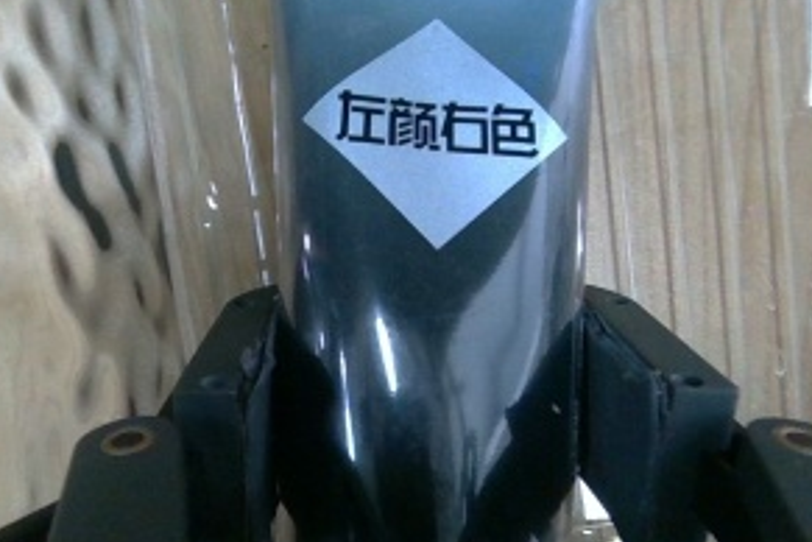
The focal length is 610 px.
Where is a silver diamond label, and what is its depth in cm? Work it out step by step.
Pixel: (428, 121)
Edge pixels: (372, 65), (504, 191)
Size in pixels = √((504 - 372)² + (191 - 65)²) = 182 px
Actual size ≈ 2.3 cm
Distance = focal length · actual size / size in pixels = 610 · 2.3 / 182 = 7.7 cm
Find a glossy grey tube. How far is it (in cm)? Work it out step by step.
Pixel: (433, 51)
Edge pixels: (291, 294), (579, 294)
Size in pixels = 579 - 291 = 288 px
Actual size ≈ 3.9 cm
Distance = focal length · actual size / size in pixels = 610 · 3.9 / 288 = 8.3 cm
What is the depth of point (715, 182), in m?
0.118
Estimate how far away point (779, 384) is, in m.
0.121
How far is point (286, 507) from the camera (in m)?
0.083
